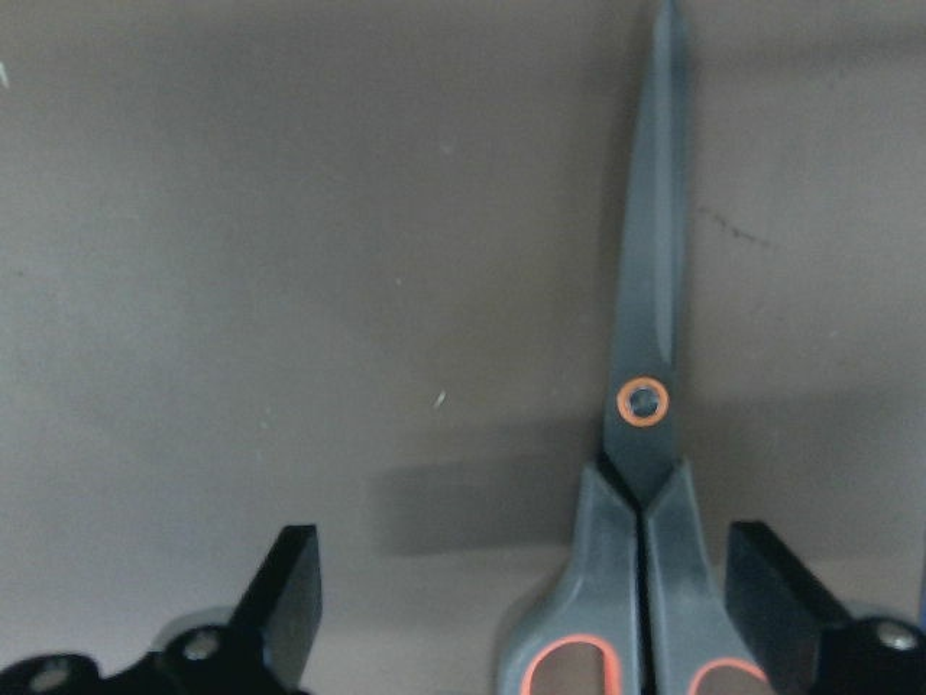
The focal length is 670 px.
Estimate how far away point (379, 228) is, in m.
0.143
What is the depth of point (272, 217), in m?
0.144
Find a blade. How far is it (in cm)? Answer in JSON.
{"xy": [641, 449], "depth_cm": 14.5}
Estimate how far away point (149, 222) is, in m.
0.144
